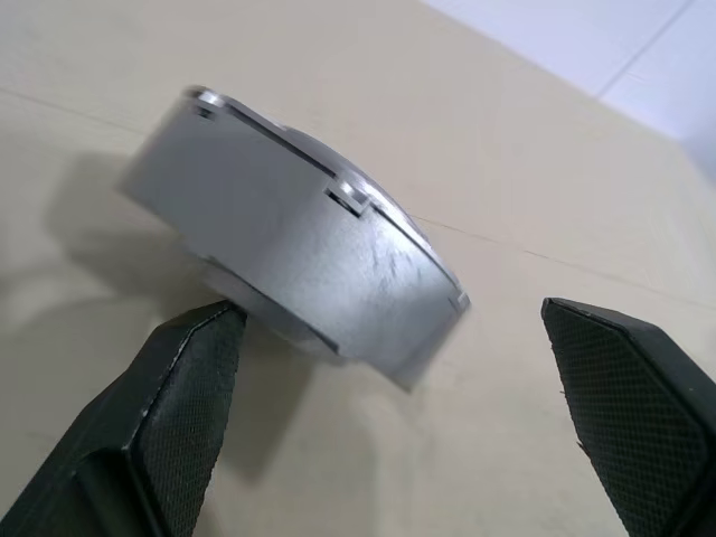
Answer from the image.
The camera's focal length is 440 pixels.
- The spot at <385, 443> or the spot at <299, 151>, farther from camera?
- the spot at <385, 443>
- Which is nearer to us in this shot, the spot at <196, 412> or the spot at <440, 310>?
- the spot at <196, 412>
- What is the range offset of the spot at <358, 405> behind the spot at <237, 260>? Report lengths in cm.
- 5.7 cm
